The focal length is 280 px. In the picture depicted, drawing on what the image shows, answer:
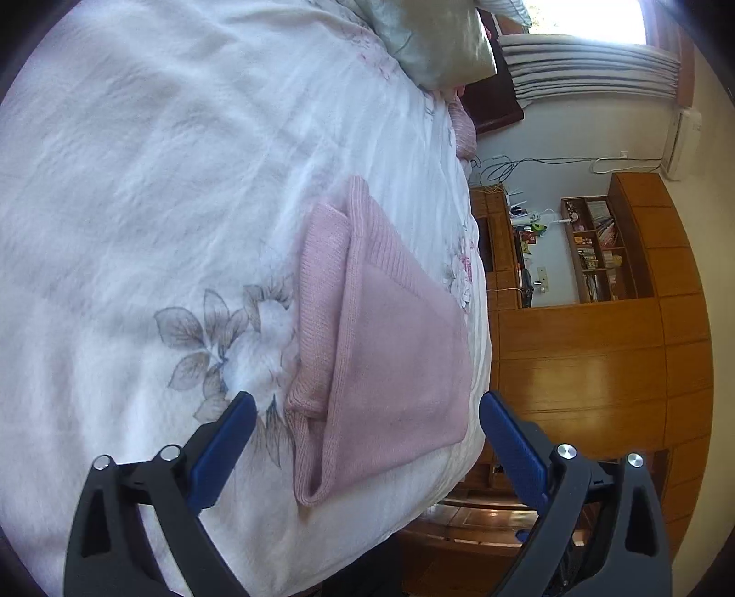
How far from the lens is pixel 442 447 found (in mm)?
450

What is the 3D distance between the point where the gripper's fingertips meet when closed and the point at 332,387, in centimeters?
8.3

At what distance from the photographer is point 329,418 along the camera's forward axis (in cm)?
20.2

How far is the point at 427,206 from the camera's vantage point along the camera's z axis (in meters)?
0.479

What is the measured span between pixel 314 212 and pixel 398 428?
24.5 centimetres

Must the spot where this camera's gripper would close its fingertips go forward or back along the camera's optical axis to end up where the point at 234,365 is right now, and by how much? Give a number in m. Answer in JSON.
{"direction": "forward", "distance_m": 0.024}

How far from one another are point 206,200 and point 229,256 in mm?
36

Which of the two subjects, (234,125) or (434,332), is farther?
(434,332)

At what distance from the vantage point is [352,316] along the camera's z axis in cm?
22.2

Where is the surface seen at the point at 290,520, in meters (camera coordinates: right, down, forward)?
(-0.058, 0.157, 0.164)

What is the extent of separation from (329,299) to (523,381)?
6.377ft

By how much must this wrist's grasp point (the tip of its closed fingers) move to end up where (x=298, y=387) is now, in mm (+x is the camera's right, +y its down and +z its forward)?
(-49, 21, 65)

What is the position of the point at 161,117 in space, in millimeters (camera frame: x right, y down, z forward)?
(-111, -105, 94)

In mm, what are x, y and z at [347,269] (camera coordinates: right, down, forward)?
(-15, -33, 223)

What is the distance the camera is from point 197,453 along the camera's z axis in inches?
2.64

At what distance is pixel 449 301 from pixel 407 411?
225 millimetres

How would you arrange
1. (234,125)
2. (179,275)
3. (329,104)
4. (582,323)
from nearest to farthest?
(179,275), (234,125), (329,104), (582,323)

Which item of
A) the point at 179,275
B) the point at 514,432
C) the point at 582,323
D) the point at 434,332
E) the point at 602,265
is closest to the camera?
the point at 514,432

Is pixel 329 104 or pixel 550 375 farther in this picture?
pixel 550 375

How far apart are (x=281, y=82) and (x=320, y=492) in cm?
34.7

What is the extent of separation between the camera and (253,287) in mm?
167

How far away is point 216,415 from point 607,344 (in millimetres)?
2201

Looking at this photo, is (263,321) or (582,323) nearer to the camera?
(263,321)

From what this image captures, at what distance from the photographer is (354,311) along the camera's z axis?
22.4cm

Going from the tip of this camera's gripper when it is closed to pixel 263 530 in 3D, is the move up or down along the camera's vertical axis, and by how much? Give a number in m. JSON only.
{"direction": "down", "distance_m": 0.117}

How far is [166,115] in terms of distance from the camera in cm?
9.6

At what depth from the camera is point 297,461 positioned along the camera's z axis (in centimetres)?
18.4
